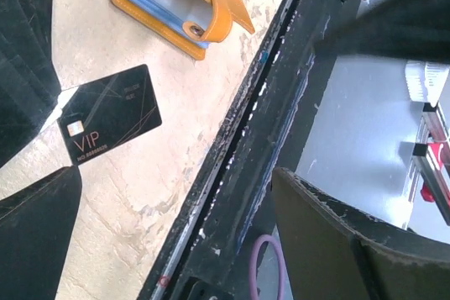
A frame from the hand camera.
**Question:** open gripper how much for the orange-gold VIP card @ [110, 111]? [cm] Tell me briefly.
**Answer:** The orange-gold VIP card @ [110, 111] is roughly 5.2 centimetres across.

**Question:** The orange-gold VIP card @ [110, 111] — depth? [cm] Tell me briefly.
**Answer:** The orange-gold VIP card @ [110, 111] lies at roughly 27.6 centimetres from the camera.

